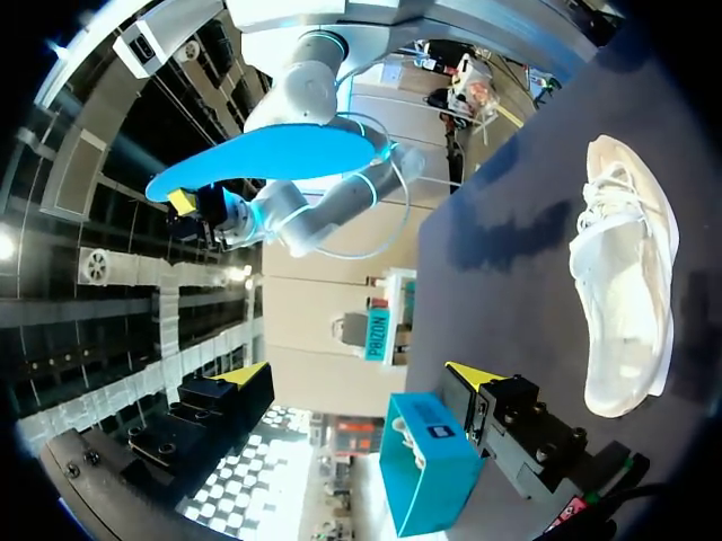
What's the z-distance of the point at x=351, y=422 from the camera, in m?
3.63
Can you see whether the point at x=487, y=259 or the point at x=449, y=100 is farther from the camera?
point at x=449, y=100
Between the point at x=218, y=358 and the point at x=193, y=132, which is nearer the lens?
point at x=193, y=132
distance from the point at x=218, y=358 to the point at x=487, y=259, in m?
7.11
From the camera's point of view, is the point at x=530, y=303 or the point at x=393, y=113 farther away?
point at x=393, y=113
